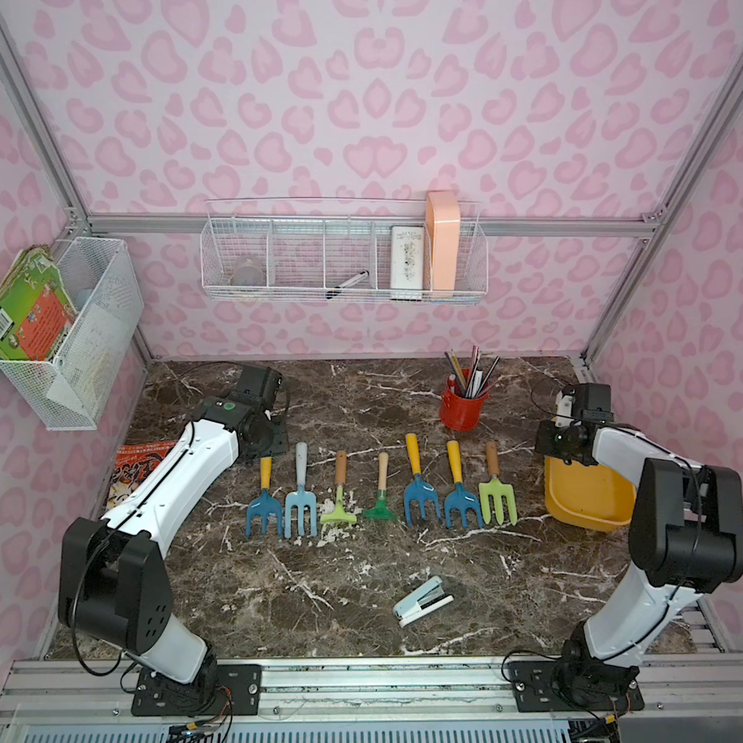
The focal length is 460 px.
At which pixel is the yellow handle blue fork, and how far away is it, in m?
(418, 490), 0.979 m
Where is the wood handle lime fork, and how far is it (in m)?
(495, 488), 0.985 m
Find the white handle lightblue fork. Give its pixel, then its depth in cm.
(301, 498), 97.2 cm
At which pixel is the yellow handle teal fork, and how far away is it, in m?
(262, 504), 0.964 m
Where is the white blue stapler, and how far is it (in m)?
(430, 595), 0.830 m
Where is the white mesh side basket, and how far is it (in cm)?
(70, 389), 73.3 cm
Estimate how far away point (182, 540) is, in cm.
92.0
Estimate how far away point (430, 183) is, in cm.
93.1
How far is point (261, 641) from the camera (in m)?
0.804
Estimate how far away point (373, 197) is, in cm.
95.2
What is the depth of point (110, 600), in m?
0.454
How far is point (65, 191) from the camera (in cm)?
89.0
